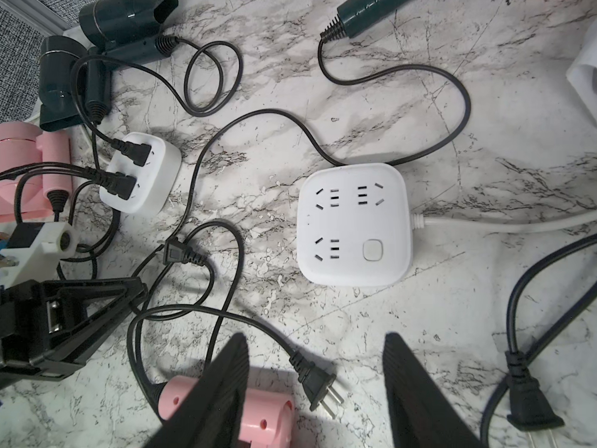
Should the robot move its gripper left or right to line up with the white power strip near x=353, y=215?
right
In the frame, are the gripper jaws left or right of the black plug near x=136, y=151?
right
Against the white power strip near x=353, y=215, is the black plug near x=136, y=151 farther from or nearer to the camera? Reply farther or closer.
farther
